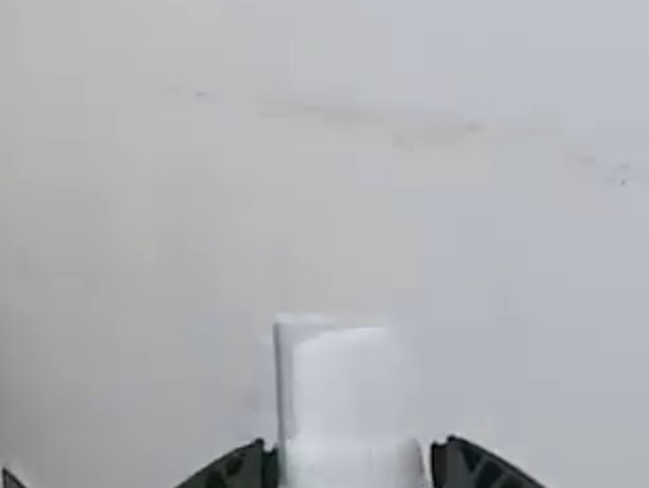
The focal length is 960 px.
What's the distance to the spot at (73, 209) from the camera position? Somewhere near 104.3 centimeters.
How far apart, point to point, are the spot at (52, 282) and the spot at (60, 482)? approx 23.9 centimeters
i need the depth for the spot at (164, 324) The spot at (164, 324) sits about 90.2 centimeters away.
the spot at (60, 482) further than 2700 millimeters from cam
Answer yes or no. No
